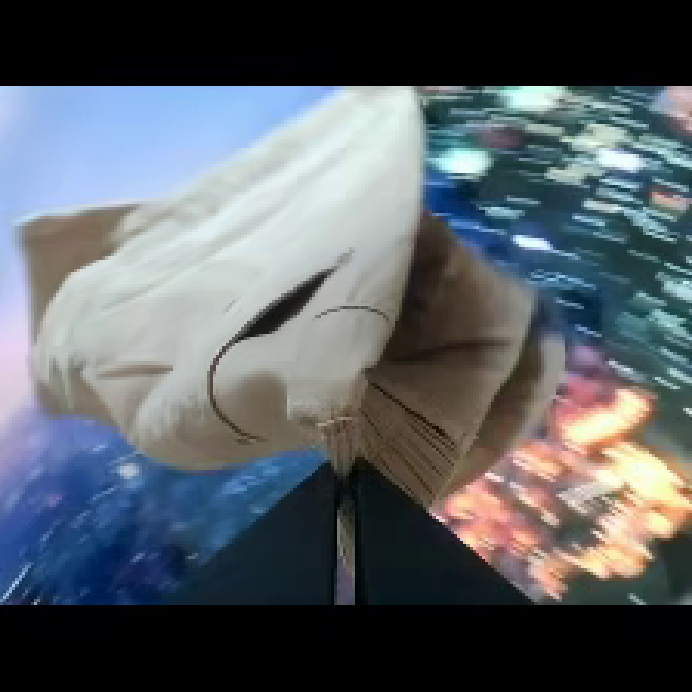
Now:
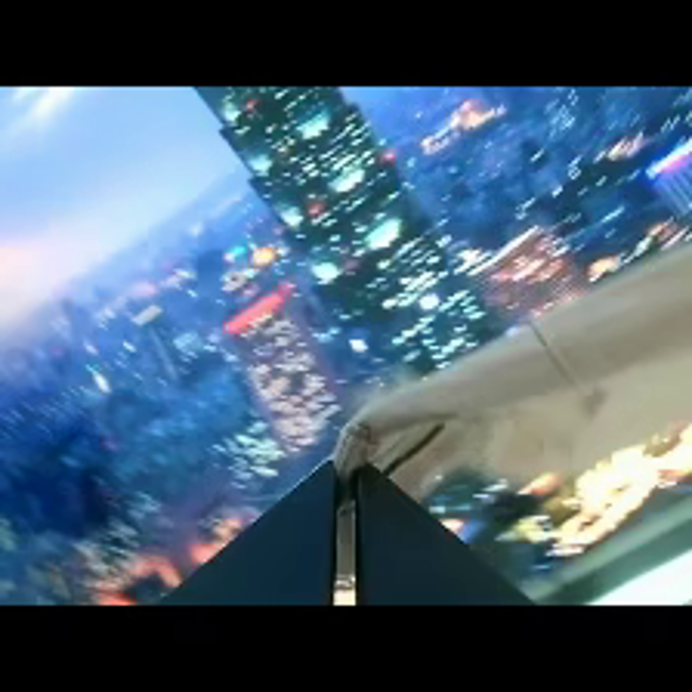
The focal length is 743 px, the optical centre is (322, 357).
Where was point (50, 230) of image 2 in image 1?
out of view
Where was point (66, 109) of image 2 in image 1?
out of view
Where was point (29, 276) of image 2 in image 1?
out of view
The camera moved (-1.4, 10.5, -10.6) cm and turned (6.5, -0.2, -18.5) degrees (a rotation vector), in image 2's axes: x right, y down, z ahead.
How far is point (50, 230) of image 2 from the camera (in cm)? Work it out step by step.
In image 1: out of view, so can't triangulate
Depth by eye ≈ 65.5 cm
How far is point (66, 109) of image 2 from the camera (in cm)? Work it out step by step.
In image 1: out of view, so can't triangulate
Depth by eye ≈ 65.8 cm
